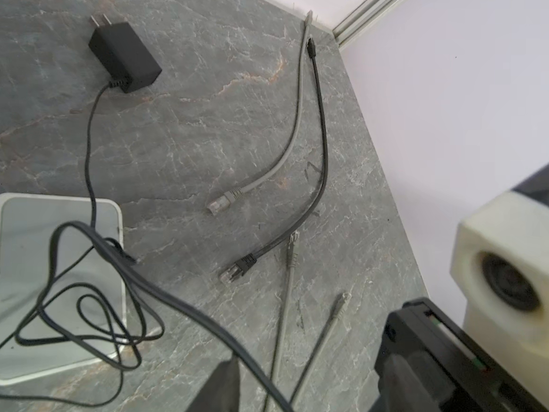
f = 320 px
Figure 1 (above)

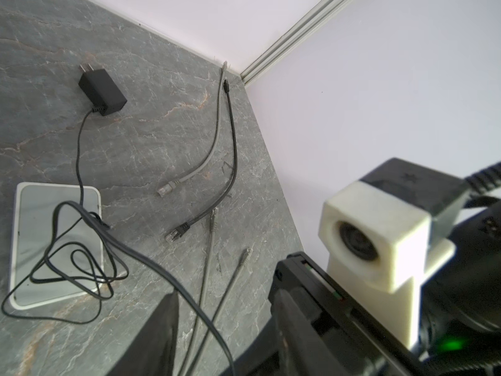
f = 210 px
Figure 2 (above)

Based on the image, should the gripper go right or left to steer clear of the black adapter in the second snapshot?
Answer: right
